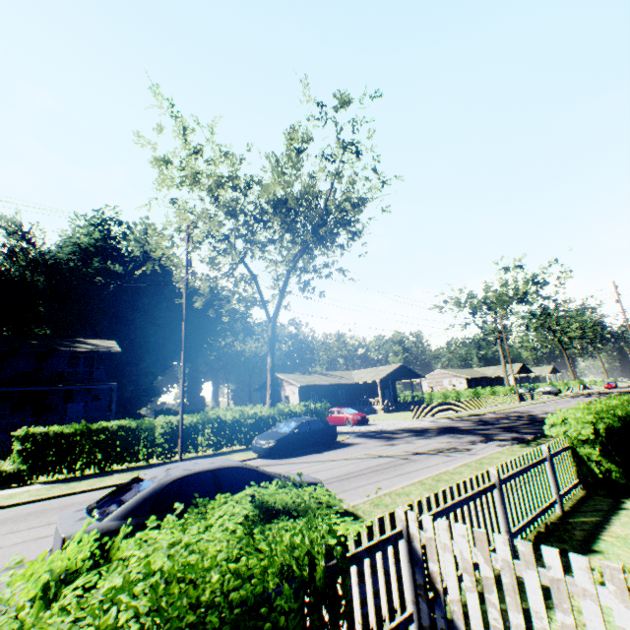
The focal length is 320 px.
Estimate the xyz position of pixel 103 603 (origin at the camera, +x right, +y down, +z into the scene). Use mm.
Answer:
(-1041, 1425, 1554)

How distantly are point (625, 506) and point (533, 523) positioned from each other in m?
2.62

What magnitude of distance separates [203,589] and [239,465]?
14.5ft

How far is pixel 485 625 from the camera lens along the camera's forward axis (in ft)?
11.8

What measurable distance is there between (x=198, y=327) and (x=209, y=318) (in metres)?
2.99

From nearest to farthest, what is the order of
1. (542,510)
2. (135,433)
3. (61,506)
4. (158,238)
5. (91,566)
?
(91,566) → (542,510) → (61,506) → (135,433) → (158,238)

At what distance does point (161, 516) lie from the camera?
480 cm

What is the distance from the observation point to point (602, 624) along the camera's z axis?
2.34 m

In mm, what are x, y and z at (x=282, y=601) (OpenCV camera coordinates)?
(-193, 1677, 1841)

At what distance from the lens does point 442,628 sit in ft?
10.7

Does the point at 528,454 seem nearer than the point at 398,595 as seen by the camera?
No

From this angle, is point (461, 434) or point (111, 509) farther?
point (461, 434)

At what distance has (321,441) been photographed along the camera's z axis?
17094mm

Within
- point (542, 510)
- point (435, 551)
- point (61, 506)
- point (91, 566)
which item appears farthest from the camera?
point (61, 506)

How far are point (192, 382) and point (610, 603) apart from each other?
260ft

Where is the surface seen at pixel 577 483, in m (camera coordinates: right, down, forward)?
(6.25, 4.02, 7.50)

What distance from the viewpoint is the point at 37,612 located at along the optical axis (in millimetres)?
1396

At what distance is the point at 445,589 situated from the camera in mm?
3908

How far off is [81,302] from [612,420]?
58.7 metres

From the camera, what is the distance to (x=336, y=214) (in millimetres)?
27516

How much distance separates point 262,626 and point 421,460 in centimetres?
1207

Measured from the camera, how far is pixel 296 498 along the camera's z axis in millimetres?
2934

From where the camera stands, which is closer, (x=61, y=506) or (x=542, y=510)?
(x=542, y=510)
